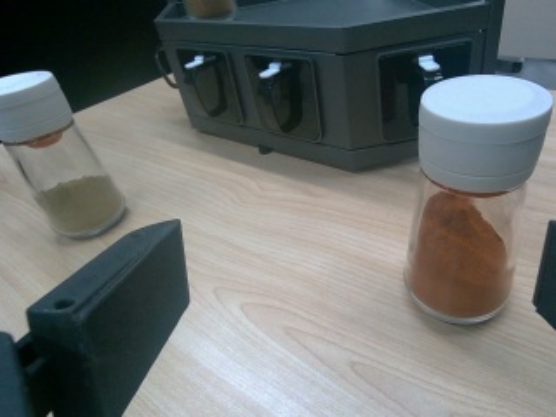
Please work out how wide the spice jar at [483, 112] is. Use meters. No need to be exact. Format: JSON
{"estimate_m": 0.05}

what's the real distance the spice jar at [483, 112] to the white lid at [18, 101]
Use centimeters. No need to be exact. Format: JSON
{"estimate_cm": 30}

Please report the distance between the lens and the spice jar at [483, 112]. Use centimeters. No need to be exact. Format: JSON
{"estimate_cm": 16}

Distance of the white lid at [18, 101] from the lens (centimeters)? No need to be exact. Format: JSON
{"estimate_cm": 26}

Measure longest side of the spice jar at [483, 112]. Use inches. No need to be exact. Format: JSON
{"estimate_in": 5}

